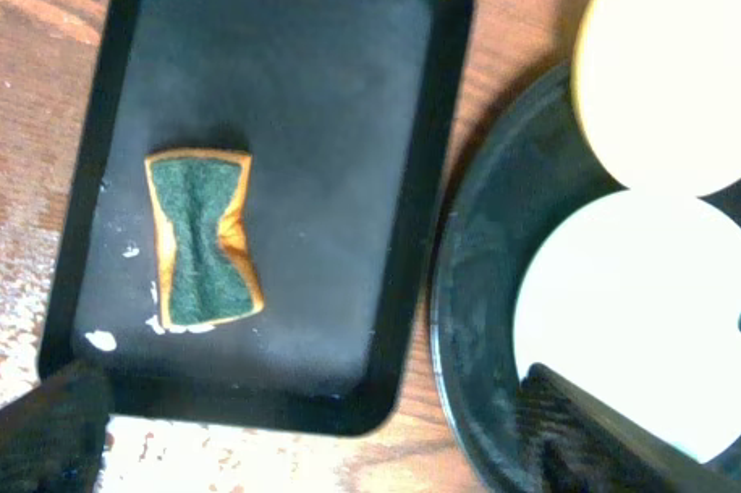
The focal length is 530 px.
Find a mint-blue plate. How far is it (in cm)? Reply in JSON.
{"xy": [641, 317], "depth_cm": 36.9}
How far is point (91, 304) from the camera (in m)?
0.286
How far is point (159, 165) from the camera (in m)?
0.266
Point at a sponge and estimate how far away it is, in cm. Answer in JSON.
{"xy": [204, 240], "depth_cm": 27.6}
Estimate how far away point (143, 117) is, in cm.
28.9
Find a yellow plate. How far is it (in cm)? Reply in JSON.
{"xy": [706, 41], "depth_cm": 33.1}
